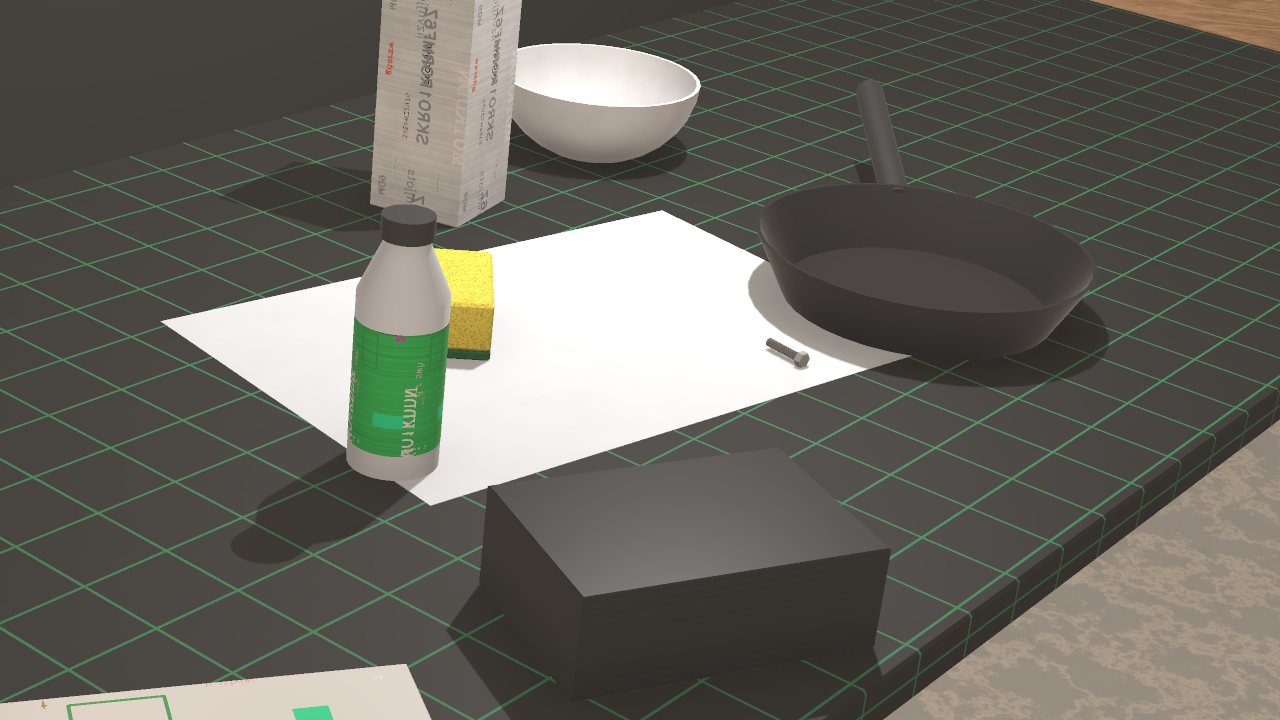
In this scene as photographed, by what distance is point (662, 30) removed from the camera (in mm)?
2109

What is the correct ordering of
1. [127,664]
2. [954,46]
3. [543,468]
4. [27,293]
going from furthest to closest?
[954,46] → [27,293] → [543,468] → [127,664]

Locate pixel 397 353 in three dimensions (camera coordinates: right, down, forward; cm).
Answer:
(-13.2, -0.4, 118.0)

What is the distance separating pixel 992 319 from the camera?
1421 mm

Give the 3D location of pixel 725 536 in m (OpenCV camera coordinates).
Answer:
(0.042, 0.087, 1.075)

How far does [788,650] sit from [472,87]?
1.965 ft

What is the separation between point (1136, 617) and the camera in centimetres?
261.3

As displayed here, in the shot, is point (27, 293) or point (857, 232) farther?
point (857, 232)

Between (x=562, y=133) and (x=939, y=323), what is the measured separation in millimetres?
401

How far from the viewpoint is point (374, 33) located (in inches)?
77.24

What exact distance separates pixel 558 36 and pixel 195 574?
3.857ft

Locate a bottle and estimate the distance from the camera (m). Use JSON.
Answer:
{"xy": [399, 351], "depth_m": 1.180}

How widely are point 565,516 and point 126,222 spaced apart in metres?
0.572

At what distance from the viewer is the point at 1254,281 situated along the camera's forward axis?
165.2 cm

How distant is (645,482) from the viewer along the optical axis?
3.668ft

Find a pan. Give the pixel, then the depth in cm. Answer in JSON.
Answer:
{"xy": [920, 260], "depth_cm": 160.4}

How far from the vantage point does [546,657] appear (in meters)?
1.051

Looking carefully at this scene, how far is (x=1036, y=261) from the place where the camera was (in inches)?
62.09

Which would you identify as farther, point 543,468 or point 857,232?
point 857,232
